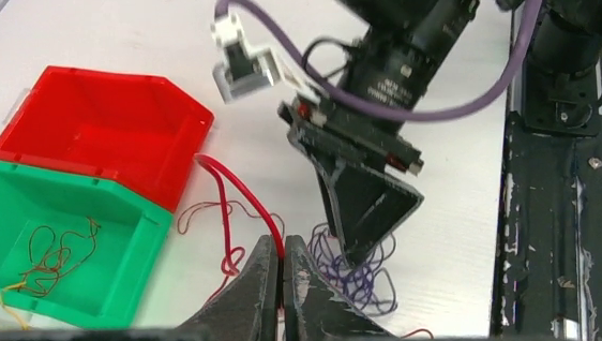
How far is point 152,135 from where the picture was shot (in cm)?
51.9

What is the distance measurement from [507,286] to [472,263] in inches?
1.31

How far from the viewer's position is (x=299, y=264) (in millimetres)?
111

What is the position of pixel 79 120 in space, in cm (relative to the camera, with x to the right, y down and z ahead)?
(-25.5, -5.7, 52.6)

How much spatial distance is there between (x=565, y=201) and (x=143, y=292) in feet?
1.316

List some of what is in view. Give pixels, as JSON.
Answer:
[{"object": "thin red wire", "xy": [242, 194]}]

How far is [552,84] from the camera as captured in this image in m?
0.489

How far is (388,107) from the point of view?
0.984 ft

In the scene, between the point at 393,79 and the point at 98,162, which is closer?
the point at 393,79

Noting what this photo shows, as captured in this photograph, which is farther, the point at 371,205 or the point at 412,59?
the point at 371,205

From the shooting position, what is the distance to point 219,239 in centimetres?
44.6

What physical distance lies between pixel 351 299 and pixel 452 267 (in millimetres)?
94

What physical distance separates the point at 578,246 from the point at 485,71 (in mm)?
214

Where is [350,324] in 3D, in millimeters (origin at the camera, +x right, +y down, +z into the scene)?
(8, 26, 77)

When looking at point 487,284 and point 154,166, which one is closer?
point 487,284

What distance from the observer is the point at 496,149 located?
1.540 feet

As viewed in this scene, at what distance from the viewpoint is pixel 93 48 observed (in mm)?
607

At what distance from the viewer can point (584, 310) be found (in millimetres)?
380
